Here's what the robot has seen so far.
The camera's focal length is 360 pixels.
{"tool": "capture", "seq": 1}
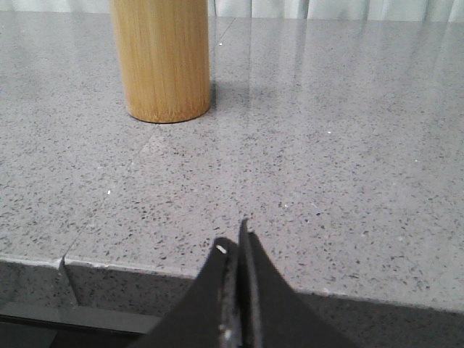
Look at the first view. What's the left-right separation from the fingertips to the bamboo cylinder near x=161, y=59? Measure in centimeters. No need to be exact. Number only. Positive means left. 6
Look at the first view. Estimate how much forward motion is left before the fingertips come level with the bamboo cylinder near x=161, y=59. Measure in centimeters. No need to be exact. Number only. 20
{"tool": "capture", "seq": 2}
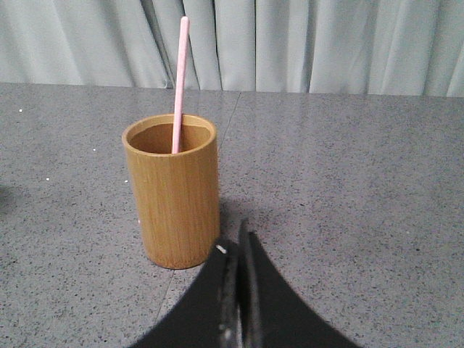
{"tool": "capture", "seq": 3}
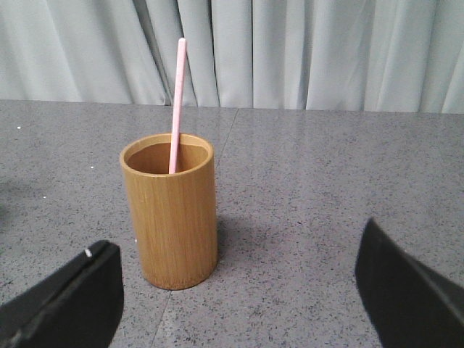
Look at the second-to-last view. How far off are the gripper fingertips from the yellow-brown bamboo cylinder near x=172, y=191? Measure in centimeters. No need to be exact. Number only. 19
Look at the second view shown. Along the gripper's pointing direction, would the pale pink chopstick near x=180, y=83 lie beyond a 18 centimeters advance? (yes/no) Yes
